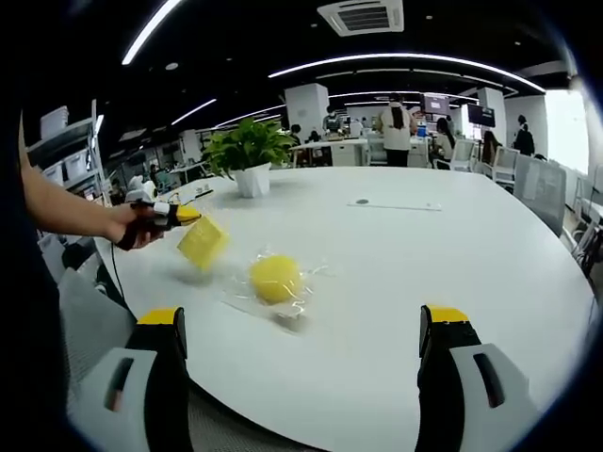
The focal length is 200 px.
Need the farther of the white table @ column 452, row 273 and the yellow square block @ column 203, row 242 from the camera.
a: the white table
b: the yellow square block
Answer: b
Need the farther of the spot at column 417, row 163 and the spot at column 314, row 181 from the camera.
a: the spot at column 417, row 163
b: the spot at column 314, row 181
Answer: a
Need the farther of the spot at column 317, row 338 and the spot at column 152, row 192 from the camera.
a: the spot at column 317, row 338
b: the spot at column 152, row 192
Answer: b
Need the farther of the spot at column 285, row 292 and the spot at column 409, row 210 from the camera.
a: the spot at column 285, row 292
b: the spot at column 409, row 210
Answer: b
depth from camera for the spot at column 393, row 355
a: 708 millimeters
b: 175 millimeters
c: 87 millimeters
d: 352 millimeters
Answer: b
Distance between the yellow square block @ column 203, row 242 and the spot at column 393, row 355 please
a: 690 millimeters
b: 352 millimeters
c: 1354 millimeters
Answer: b
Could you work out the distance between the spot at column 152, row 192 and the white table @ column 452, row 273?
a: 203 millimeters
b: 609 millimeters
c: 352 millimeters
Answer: b
